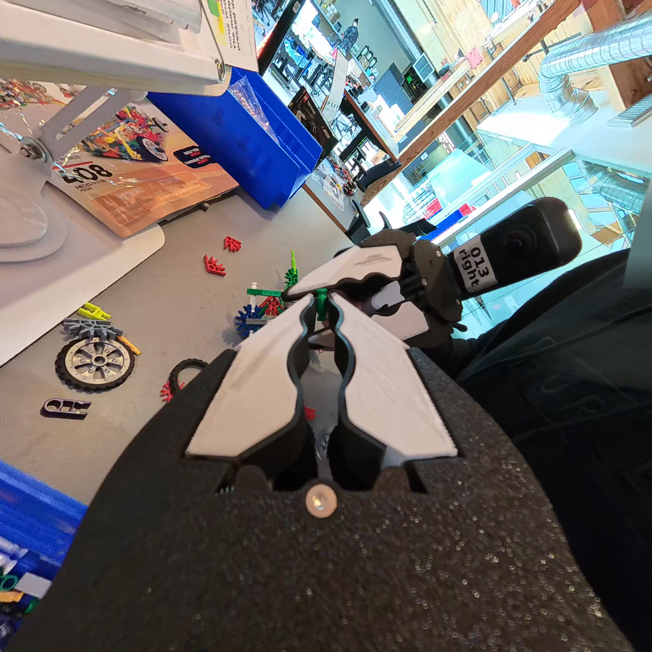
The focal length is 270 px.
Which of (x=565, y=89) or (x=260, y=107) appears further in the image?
(x=565, y=89)

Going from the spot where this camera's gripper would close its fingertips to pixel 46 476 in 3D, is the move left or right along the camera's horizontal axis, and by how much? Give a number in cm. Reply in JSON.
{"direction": "left", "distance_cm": 17.0}

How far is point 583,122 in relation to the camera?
3337 millimetres

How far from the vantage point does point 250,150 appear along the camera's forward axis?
437 millimetres

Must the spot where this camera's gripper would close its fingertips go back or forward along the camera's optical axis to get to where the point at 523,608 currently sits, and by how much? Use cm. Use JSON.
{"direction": "back", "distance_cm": 11.2}

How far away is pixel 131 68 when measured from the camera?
0.139 metres

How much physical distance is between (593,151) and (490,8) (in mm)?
3126

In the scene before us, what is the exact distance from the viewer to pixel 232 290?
34.9 centimetres

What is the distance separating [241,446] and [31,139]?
0.336 metres

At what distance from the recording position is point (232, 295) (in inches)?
13.58

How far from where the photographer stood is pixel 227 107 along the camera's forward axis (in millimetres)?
403

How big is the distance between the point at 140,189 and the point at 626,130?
14.327 feet

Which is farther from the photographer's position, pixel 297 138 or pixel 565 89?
pixel 565 89

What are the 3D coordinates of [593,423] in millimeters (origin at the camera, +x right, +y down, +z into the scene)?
(193, 71, 198)

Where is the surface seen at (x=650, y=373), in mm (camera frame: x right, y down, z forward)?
(230, 34, 194)

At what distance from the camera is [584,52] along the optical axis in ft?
8.048

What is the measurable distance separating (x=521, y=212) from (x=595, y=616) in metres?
0.196

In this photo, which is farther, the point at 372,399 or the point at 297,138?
the point at 297,138

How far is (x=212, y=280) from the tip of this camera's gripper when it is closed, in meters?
0.232

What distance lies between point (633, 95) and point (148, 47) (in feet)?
15.620

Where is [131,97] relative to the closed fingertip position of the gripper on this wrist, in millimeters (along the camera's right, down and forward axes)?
(-143, -153, 50)

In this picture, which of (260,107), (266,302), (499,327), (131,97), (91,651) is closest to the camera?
(91,651)

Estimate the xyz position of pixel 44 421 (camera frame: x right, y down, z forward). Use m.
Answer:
(-0.182, 0.062, 0.177)

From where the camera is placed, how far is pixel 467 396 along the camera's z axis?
77 millimetres

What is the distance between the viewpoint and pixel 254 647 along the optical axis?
0.120 feet

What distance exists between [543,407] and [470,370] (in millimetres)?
116

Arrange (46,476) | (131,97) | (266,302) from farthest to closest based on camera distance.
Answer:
(266,302) → (131,97) → (46,476)
